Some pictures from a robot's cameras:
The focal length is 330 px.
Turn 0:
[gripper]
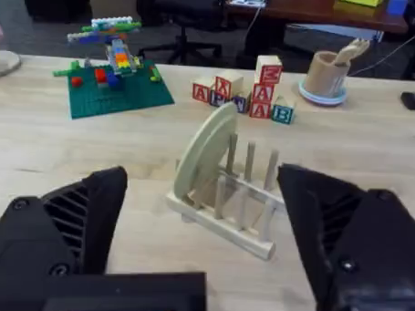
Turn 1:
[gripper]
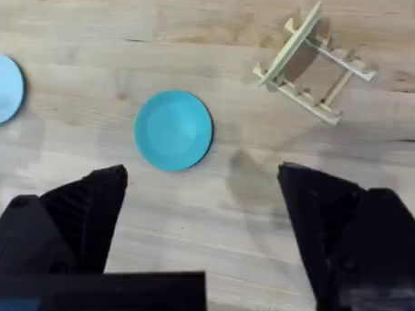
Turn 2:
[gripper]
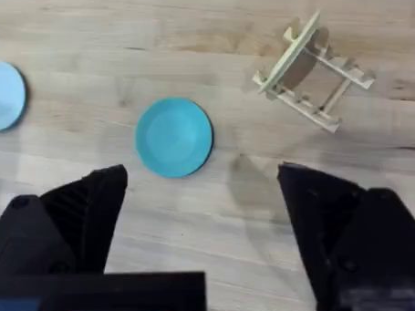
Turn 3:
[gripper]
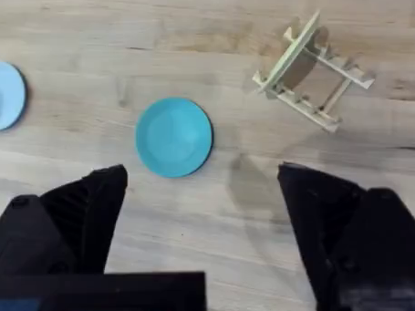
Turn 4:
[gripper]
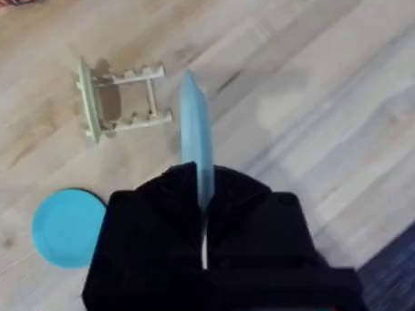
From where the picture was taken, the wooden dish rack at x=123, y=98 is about 49.3 cm away.
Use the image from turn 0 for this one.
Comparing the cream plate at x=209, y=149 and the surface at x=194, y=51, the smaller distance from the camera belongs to the cream plate at x=209, y=149.
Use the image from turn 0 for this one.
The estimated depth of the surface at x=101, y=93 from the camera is 54.9 cm.
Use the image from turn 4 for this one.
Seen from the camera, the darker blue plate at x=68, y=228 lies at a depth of 48.9 cm.
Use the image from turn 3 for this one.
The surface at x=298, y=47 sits 35.6 cm from the camera.
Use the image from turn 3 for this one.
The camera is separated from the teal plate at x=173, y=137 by 47.8 cm.
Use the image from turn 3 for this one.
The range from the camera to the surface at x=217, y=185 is 47.0 cm.
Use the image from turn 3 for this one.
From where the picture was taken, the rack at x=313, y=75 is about 44.1 cm away.
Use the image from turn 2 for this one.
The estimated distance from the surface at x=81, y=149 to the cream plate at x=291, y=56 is 34.2 cm.
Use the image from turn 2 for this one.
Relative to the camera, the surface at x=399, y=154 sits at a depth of 42.1 cm.
